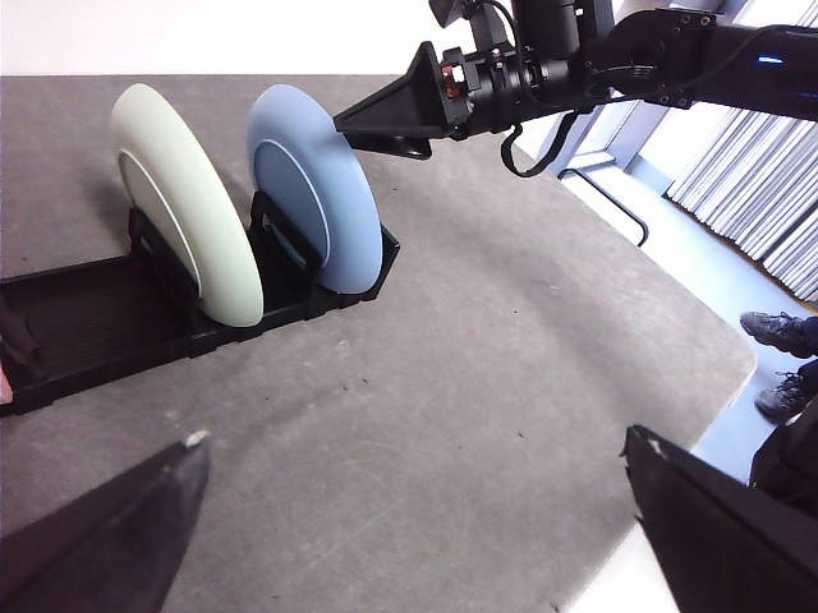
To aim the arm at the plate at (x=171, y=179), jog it 16.0 cm to the left and 1.7 cm up.
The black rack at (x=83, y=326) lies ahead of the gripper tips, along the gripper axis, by 32.8 cm.
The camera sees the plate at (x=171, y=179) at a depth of 37.5 cm.
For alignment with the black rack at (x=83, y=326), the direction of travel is left.
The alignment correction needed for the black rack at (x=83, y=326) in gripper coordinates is 27.0 cm to the left and 10.8 cm down.
